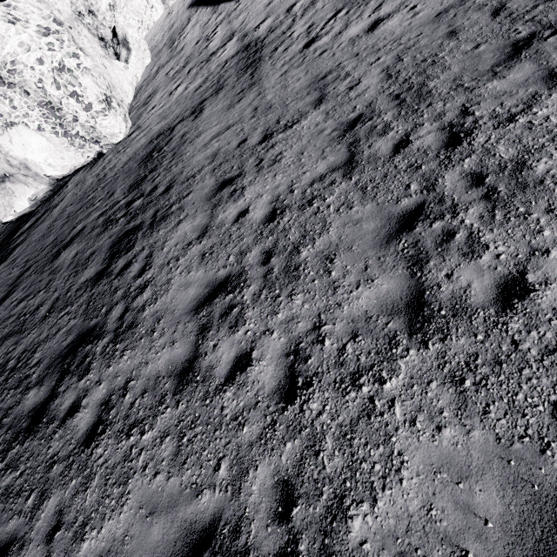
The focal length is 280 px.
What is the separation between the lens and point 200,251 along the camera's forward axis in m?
7.27

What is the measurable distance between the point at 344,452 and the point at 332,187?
5242 millimetres

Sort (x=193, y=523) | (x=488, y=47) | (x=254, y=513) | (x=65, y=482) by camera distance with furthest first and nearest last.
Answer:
(x=488, y=47), (x=65, y=482), (x=193, y=523), (x=254, y=513)

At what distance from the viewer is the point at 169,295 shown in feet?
22.2

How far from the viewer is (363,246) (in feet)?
16.8

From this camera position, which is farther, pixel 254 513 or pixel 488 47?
pixel 488 47

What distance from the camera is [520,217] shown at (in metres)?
4.20

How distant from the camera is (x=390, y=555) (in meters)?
2.79

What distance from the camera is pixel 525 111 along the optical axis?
210 inches

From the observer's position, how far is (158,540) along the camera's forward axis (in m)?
3.77

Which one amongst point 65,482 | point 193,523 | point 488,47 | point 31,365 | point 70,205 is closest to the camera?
point 193,523

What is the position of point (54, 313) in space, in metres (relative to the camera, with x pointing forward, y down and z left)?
(8.92, 1.13, 7.18)

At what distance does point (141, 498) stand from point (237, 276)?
404 cm

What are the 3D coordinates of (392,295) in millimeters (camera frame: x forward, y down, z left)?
(4340, 264, -1783)

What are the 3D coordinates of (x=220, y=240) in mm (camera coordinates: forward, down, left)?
(7152, -972, 1486)

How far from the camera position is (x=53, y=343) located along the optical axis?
7.87 meters

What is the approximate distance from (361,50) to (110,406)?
43.6 feet

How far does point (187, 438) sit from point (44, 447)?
3636 mm

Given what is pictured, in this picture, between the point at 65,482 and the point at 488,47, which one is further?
the point at 488,47

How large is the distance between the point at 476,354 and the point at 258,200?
19.1 ft

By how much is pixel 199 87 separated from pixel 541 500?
20.3 m

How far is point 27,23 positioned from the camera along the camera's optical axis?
45.5 feet
